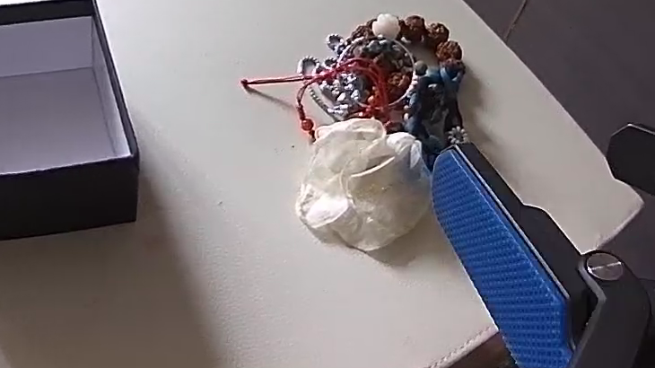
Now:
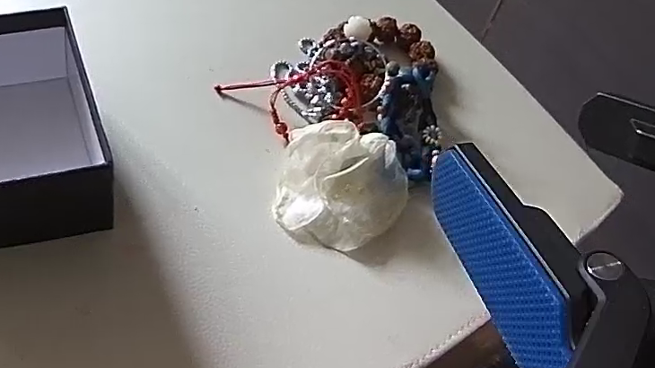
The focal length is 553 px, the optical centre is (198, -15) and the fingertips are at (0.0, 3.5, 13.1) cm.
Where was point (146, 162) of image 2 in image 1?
[171, 155]
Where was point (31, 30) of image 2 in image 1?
[58, 18]
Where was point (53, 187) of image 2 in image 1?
[76, 178]
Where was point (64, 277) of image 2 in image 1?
[84, 269]
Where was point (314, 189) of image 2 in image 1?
[339, 188]
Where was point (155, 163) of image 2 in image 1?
[180, 156]
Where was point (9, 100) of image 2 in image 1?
[33, 88]
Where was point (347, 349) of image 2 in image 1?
[365, 350]
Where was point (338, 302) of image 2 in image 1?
[359, 302]
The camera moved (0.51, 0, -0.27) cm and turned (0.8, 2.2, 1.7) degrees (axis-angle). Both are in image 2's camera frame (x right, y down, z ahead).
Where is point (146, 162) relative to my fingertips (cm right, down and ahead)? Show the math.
Match in image 1: (171, 155)
Lens distortion: small
Without the rotation = (171, 155) rotated by (-0.8, -2.2, -1.7) degrees = (155, 165)
Parallax in x = 155 − 146 = 9 px, too small to triangulate
Depth by eye ≈ 29.7 cm
Right of the camera ≈ -2.9 cm
Down from the camera ≈ 9.9 cm
Offset = (right, down, depth) − fingertips = (-2.9, 9.9, 29.7) − (0.0, 3.5, 13.1) = (-2.9, 6.4, 16.6) cm
Between the fingers? no
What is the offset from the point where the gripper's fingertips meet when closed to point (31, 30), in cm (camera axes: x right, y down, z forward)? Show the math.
Match in image 1: (58, 18)
Lens distortion: small
Without the rotation = (58, 18) rotated by (-0.8, -2.2, -1.7) degrees = (36, 31)
Parallax in x = 36 − 31 = 5 px, too small to triangulate
Depth by eye ≈ 30.6 cm
Right of the camera ≈ -9.5 cm
Down from the camera ≈ 2.5 cm
Offset = (right, down, depth) − fingertips = (-9.5, 2.5, 30.6) − (0.0, 3.5, 13.1) = (-9.5, -1.0, 17.5) cm
Between the fingers? no
